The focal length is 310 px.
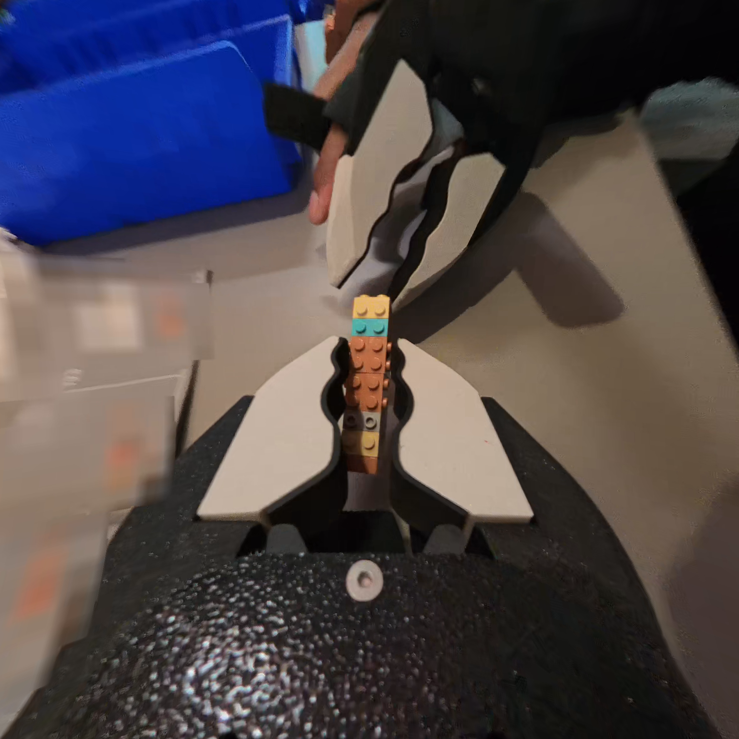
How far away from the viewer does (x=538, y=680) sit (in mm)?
40

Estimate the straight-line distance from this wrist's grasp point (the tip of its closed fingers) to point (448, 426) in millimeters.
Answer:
69

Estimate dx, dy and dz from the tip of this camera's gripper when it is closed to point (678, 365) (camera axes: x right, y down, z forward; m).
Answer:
(0.167, 0.009, 0.024)

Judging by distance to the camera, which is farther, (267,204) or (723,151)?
(723,151)

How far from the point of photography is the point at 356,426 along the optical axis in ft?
0.42

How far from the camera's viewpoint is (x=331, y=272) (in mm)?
154

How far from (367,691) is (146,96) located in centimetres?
30.2

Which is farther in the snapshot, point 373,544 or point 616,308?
point 616,308

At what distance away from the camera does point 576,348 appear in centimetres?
18.0

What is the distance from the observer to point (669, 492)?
0.14 metres

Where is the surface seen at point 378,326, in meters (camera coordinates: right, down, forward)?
(0.004, -0.018, 0.131)

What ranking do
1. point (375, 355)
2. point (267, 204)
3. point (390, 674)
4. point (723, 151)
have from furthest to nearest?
point (723, 151)
point (267, 204)
point (375, 355)
point (390, 674)

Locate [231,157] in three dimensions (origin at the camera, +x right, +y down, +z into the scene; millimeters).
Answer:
(-108, -166, 242)

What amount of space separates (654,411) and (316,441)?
0.18 metres

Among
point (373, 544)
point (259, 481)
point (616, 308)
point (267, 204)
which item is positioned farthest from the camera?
point (267, 204)

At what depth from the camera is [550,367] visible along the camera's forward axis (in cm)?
17.7

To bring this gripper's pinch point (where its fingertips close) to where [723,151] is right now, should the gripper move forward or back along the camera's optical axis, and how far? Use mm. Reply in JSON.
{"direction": "forward", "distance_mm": 1002}

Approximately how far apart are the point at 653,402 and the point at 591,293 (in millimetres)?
72

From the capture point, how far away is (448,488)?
6.7 cm

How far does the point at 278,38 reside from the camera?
0.30 metres

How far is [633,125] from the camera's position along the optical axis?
24.7cm

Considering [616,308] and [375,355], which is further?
[616,308]

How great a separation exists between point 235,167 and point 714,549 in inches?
14.56

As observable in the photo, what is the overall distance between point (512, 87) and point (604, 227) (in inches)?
4.88

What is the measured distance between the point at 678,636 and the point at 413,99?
0.799 ft

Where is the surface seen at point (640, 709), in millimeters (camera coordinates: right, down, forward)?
(33, 41, 38)

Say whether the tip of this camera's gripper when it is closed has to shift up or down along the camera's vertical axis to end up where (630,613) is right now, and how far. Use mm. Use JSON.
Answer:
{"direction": "down", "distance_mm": 50}
